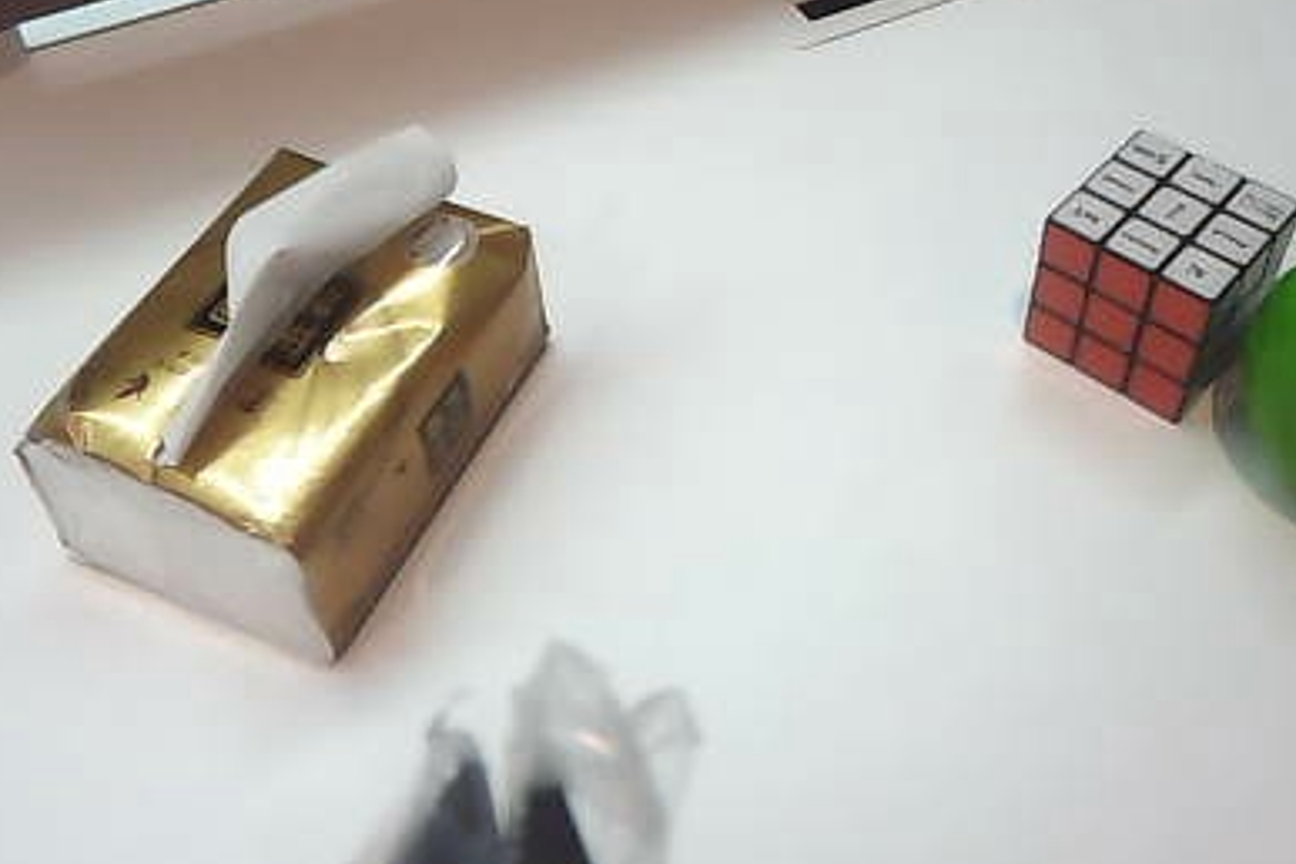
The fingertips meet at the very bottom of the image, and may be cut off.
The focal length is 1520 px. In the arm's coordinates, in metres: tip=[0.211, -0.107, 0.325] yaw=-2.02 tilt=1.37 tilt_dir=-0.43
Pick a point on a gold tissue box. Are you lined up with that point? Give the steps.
Gold tissue box: at (333, 450)
Where the gripper would land, going straight down: below the image
Offset right in the image ≈ -0.100 m
Offset up in the image ≈ 0.231 m
Image right, in the arm's axes = (cos(yaw), sin(yaw)) = (cos(-2.02), sin(-2.02)) = (-0.434, -0.901)
Image up, in the arm's axes = (-sin(yaw), cos(yaw)) = (0.901, -0.434)
Move = offset right × image right + offset up × image up = -0.100 × (-0.434, -0.901) + 0.231 × (0.901, -0.434) = (0.252, -0.010) m
New position = tip + move = (0.211, -0.107) + (0.252, -0.010) = (0.463, -0.117) m
Length of the move = √(0.252² + (-0.010)²) = 0.252 m
Lined up (within 0.02 m)? 0.252 ≥ 0.02, so no
